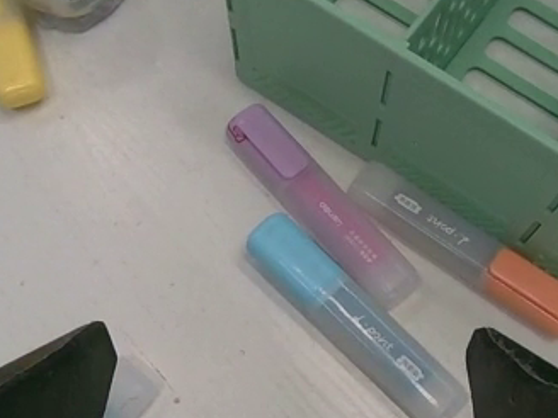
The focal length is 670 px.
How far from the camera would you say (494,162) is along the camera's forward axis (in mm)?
257

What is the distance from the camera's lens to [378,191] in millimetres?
307

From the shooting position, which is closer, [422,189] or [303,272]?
[303,272]

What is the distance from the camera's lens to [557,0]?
0.360m

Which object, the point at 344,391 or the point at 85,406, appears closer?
the point at 85,406

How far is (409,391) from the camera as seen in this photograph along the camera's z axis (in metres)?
0.270

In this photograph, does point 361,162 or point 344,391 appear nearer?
point 344,391

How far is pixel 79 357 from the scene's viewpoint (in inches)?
5.22

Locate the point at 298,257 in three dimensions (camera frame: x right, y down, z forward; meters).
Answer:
(0.009, 0.021, 0.289)

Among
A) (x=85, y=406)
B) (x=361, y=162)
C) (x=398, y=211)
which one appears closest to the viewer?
(x=85, y=406)

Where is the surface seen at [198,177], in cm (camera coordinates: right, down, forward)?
(-3.8, -1.4, 32.5)

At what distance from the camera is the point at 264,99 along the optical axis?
34.3 cm

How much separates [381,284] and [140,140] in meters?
0.138

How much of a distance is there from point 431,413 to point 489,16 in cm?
21.0

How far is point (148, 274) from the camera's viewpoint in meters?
0.306

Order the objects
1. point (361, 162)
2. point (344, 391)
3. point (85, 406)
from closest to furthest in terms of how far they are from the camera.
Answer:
point (85, 406) → point (344, 391) → point (361, 162)

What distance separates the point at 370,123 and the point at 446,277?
79mm

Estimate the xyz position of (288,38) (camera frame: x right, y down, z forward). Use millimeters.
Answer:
(4, -71, 286)

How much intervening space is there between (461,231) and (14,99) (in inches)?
8.67

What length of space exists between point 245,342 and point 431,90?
13.2 centimetres

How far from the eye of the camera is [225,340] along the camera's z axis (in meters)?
0.293

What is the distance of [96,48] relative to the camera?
35.7 centimetres
